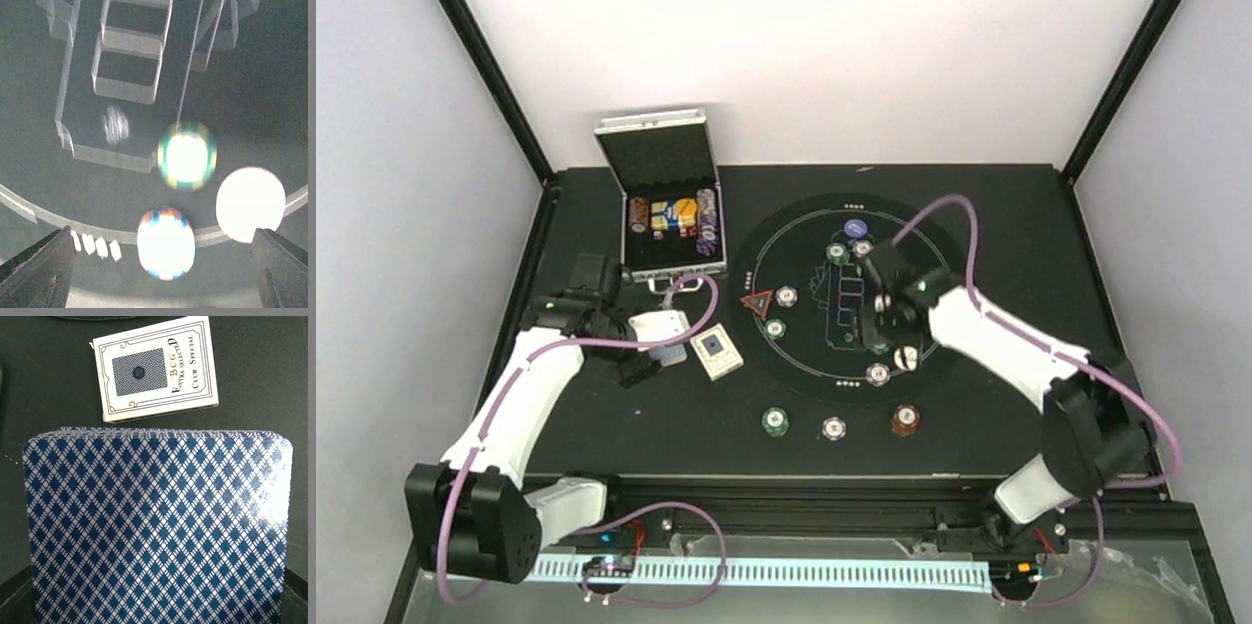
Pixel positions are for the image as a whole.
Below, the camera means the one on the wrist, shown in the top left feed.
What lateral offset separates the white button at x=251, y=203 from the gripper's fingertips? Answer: 6.3 cm right.
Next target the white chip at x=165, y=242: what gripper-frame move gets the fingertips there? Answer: 0.3 cm right; 5.9 cm down; 5.8 cm forward.
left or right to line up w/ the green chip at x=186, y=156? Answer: Right.
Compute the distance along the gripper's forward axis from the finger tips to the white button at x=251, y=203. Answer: 7.5 cm.
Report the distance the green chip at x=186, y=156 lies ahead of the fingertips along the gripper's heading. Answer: 8.3 cm.
